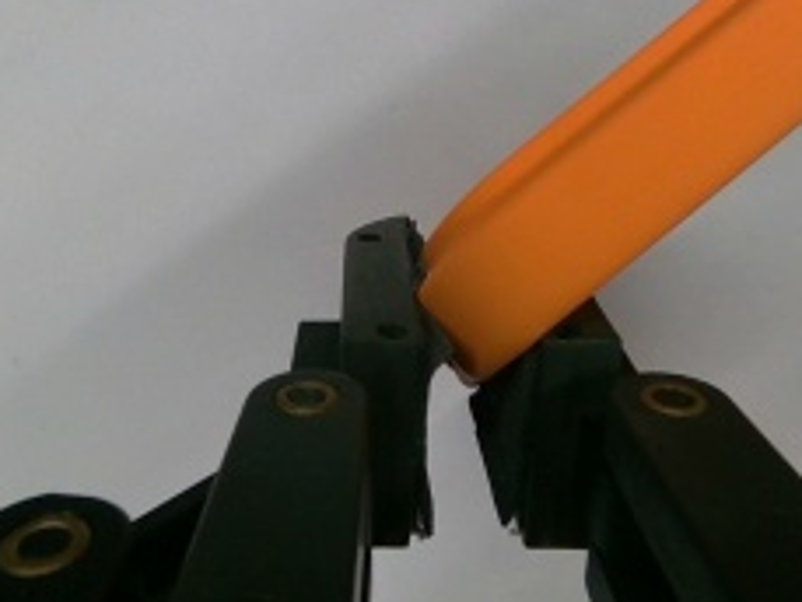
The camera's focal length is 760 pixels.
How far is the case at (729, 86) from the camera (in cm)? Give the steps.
Physical span ≈ 1.8 cm
Edges: (677, 23), (774, 142)
Span in the image = √((774 − 677)² + (142 − 23)²) = 154 px
Distance from the camera = focal length × physical span ÷ span in the image = 760 × 1.8 ÷ 154 = 8.9 cm
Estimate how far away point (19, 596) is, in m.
0.055
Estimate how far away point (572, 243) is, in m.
0.089
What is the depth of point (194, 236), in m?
0.258
